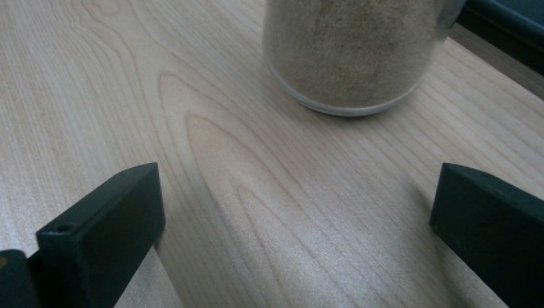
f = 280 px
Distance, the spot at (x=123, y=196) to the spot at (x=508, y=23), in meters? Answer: 0.202 m
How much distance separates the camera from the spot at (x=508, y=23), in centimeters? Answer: 15.1 cm
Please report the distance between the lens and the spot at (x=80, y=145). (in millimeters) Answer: 126 mm
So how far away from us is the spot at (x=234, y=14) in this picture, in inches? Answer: 6.5 in
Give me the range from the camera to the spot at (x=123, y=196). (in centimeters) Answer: 6.8 cm
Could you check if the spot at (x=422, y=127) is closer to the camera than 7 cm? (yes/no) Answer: no
